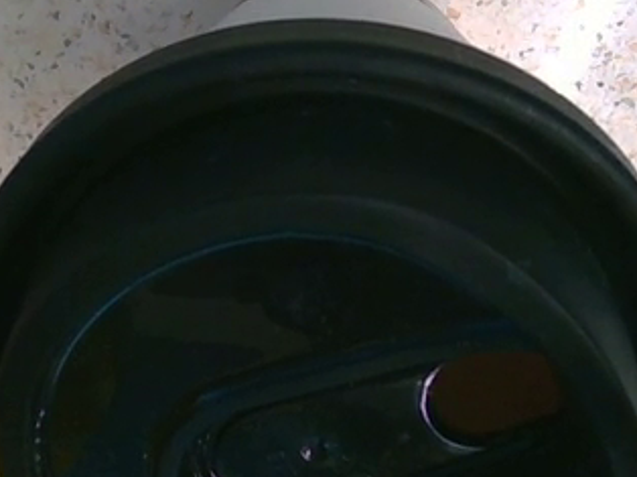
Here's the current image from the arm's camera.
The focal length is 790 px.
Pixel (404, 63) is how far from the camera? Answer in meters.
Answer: 0.076 meters
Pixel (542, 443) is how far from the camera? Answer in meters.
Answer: 0.088 meters
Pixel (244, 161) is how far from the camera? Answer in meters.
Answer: 0.074 meters
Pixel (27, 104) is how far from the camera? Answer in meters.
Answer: 0.197 meters
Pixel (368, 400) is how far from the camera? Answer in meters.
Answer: 0.085 meters
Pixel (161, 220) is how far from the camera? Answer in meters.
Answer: 0.072 meters
